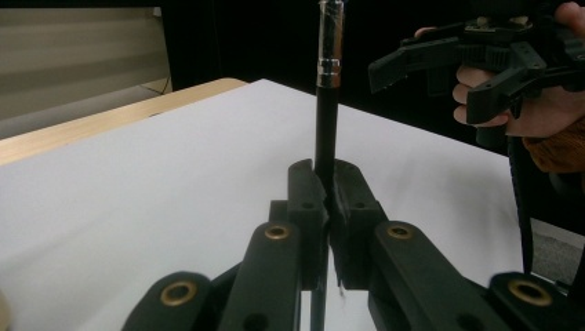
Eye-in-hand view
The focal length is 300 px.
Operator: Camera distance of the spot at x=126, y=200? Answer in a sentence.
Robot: It's about 29.6 centimetres away.
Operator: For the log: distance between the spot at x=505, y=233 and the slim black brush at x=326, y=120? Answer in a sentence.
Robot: I get 33.3 centimetres.
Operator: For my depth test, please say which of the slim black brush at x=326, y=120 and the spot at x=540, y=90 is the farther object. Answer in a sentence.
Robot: My answer is the spot at x=540, y=90.
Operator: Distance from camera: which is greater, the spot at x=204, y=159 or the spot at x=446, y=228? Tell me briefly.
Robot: The spot at x=204, y=159, by depth.
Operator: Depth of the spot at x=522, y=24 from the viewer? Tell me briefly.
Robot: 21.6 centimetres.
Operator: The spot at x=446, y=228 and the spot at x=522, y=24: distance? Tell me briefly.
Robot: Estimated: 19.9 centimetres.
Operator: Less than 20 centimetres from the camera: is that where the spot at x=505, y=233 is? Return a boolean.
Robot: False
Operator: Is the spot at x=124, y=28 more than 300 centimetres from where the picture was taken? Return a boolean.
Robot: False
